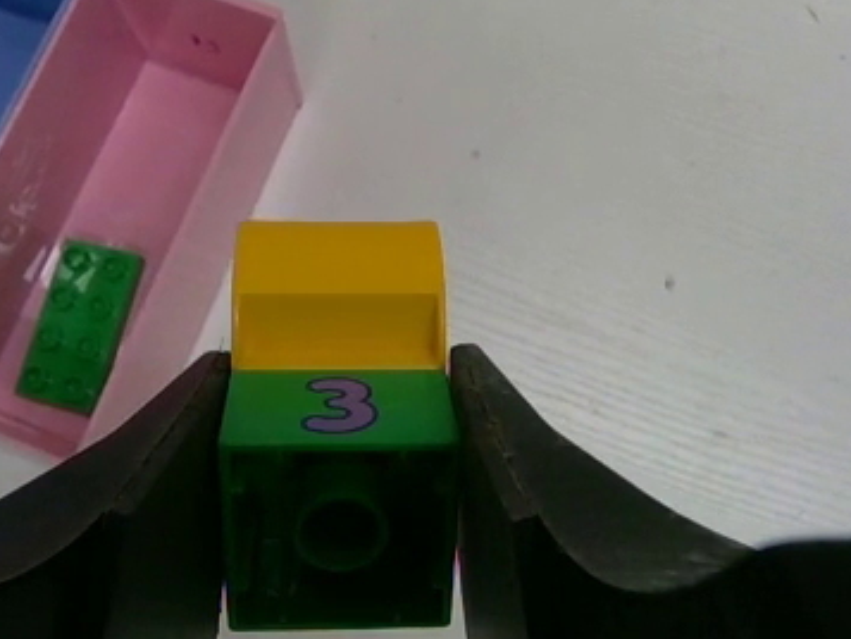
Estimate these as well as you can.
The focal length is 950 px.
In a depth map from this camera where larger values mean farther, would the dark green lego located at [96, 277] have a larger value than the yellow-orange block located at [330, 294]?
Yes
If you stood in front of the camera facing into its lens, which hand would be on the side of the dark green lego located at [96, 277]: left or right?
Right
Scanning the photo from the right edge inward, does the dark green lego located at [96, 277] show up later than the yellow-orange block located at [330, 294]?
Yes
Subtracting the camera distance of the green brick located at [339, 461] from that of the dark green lego located at [96, 277], is the result positive or negative?
Positive
